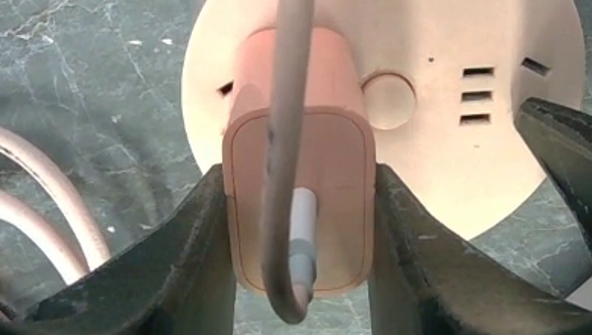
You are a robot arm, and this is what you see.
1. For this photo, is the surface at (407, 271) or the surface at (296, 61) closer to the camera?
the surface at (407, 271)
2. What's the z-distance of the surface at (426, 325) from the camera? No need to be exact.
0.08m
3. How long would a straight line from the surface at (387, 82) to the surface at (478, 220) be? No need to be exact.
0.05m
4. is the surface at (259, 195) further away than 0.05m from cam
yes
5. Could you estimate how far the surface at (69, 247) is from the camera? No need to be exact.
0.24m
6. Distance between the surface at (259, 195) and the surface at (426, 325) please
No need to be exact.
0.05m
